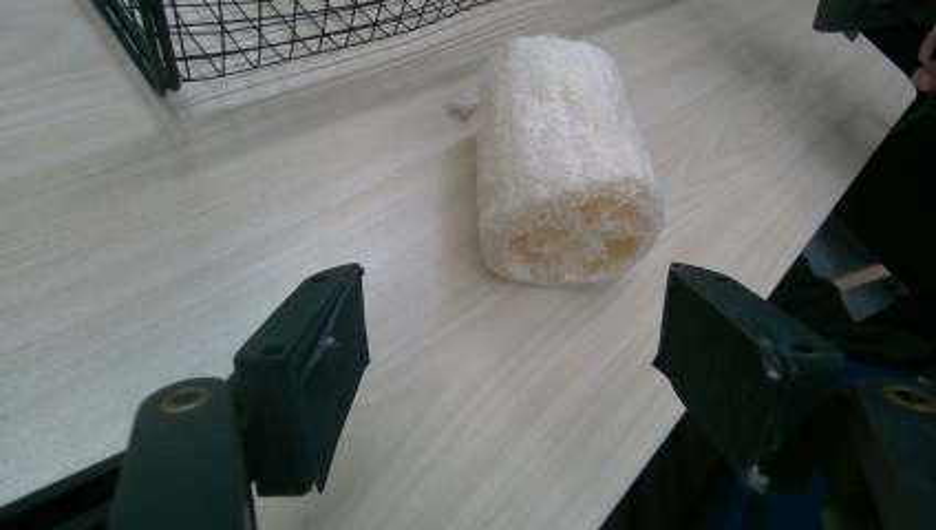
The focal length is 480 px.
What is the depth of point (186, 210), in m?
0.16
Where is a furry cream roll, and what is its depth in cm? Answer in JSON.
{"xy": [570, 197], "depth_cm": 14.3}
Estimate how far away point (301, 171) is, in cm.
18.0
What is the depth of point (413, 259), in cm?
18.1
